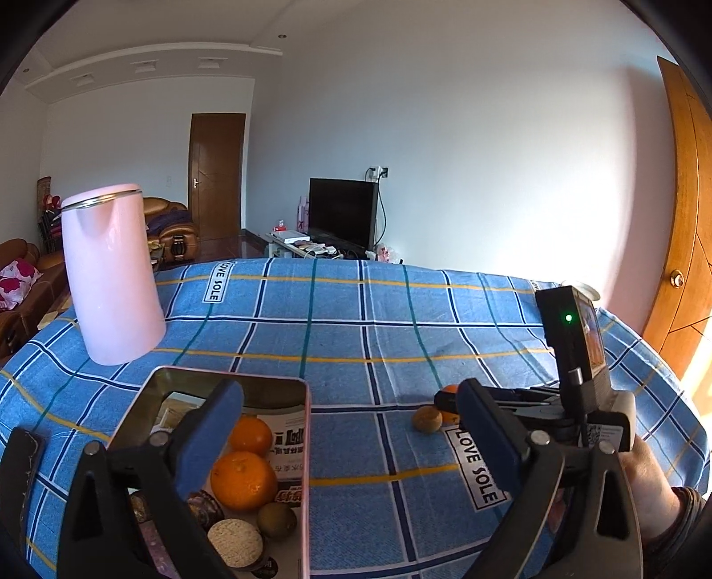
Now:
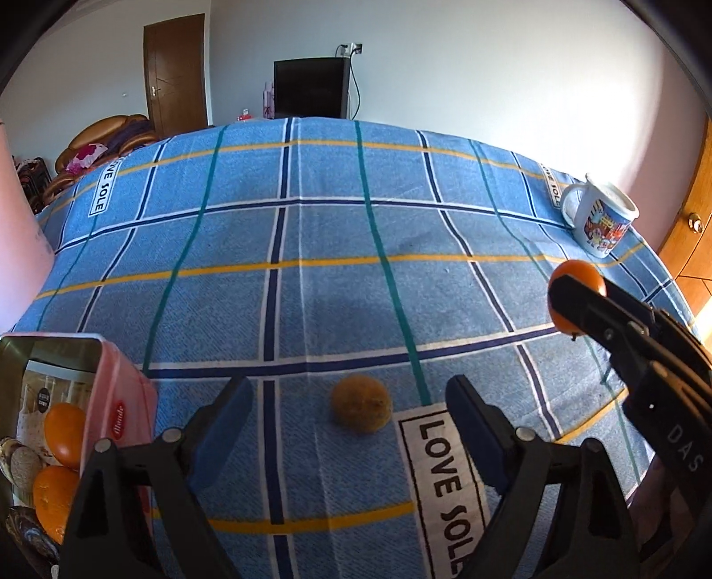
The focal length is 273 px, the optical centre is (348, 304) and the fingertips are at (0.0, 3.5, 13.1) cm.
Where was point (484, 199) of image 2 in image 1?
[488, 317]
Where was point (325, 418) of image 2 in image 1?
[410, 429]
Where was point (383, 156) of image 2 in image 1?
[422, 293]
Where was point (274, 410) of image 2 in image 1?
[384, 426]
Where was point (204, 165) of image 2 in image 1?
[305, 288]
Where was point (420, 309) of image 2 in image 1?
[450, 383]
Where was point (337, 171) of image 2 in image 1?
[395, 304]
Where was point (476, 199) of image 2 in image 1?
[482, 317]
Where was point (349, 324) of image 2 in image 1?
[415, 389]
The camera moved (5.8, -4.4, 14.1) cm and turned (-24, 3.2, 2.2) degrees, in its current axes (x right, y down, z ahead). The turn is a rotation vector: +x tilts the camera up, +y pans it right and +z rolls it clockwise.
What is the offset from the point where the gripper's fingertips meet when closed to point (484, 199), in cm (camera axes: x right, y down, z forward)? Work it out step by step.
Match in image 1: (488, 317)
Lens distortion: too large to triangulate
Estimated depth ≈ 27.0 cm
Right of the camera ≈ 15.8 cm
Down from the camera ≈ -12.2 cm
From the fingertips = (right, down, depth) - fingertips = (15.8, -12.2, 27.0) - (0.0, 3.5, 13.1) = (15.8, -15.7, 13.9) cm
Would the fingertips close on that exact spot? no
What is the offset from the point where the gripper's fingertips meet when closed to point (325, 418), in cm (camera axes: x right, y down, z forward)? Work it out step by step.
Match in image 1: (410, 429)
Lens distortion: too large to triangulate
Estimated depth ≈ 11.9 cm
Right of the camera ≈ -1.0 cm
Down from the camera ≈ 5.3 cm
From the fingertips = (right, down, depth) - fingertips = (-1.0, 5.3, 11.9) - (0.0, 3.5, 13.1) = (-1.0, 1.8, -1.2) cm
Would the fingertips close on that exact spot? maybe
